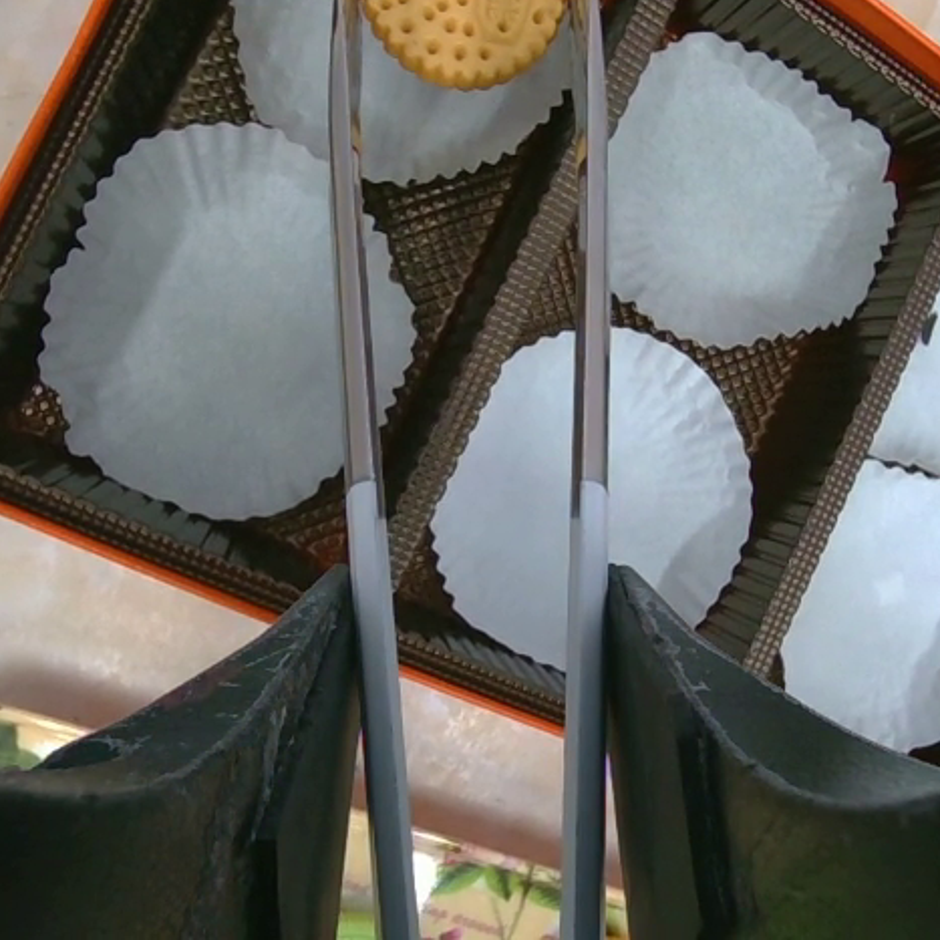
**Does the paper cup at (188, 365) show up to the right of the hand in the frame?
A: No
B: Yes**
A: No

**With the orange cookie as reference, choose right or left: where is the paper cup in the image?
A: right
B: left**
B: left

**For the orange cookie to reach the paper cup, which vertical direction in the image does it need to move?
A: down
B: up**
A: down

